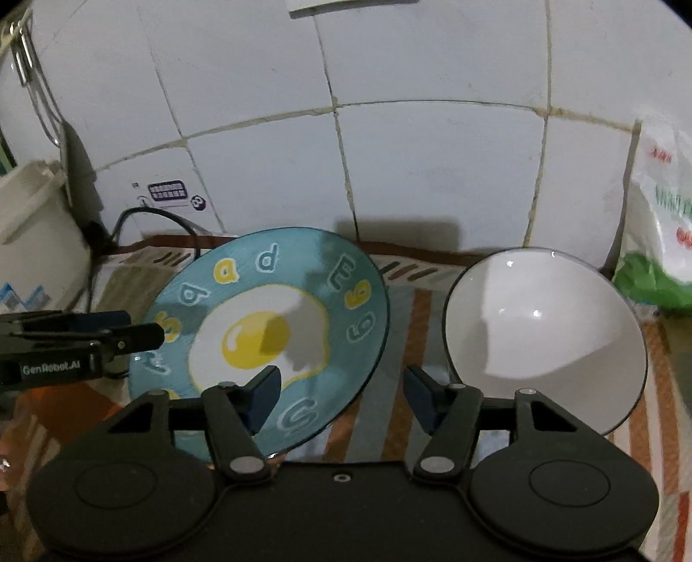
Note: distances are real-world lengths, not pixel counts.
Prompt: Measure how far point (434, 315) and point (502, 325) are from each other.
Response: The actual distance between point (434, 315) and point (502, 325) is close to 52 mm.

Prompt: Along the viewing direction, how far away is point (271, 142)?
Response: The depth at point (271, 142) is 237 mm.

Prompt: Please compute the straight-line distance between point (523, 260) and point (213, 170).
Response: The straight-line distance between point (523, 260) and point (213, 170) is 272 mm.

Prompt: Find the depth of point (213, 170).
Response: The photo places point (213, 170) at a depth of 272 mm.

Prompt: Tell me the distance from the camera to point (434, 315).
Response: From where the picture was taken, point (434, 315) is about 220 mm away.

